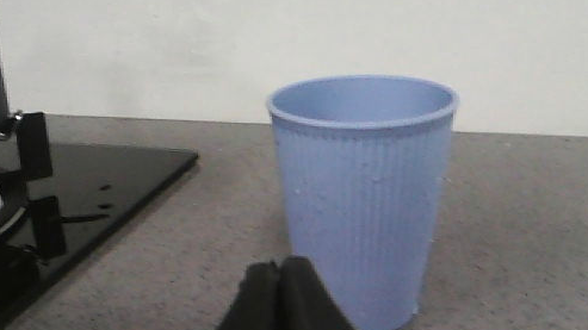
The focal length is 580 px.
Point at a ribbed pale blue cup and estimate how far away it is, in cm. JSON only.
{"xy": [363, 139], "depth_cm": 21.5}
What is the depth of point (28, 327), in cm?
28.6
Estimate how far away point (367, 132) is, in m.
0.213
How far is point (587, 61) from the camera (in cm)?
48.4
